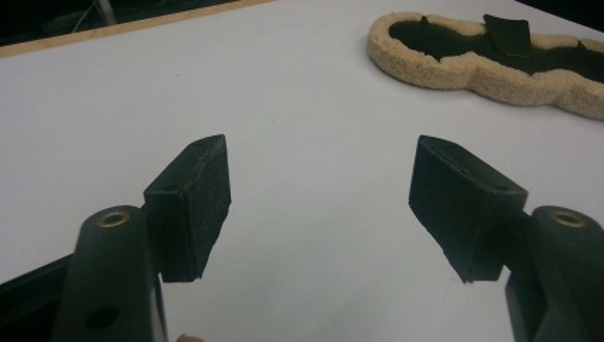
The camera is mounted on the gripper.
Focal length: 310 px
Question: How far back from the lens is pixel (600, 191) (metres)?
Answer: Somewhere near 0.244 metres.

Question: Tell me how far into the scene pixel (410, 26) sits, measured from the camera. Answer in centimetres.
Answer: Pixel (410, 26) sits about 36.5 centimetres away.

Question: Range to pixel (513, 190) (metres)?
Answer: Looks like 0.074 metres.

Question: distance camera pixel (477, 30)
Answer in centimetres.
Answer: Approximately 35.5 centimetres.

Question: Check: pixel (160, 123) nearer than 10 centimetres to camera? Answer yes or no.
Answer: no

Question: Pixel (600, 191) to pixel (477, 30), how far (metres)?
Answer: Roughly 0.214 metres.

